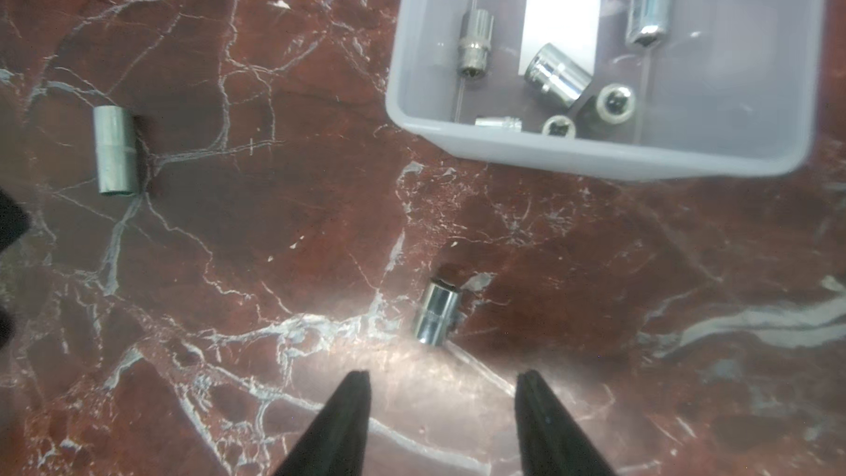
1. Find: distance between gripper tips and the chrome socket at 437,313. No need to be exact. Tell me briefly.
Around 5cm, I'd say.
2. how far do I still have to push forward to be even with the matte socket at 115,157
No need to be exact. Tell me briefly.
11cm forward.
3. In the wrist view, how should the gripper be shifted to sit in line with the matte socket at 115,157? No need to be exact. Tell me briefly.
About 19cm to the left and 3cm up.
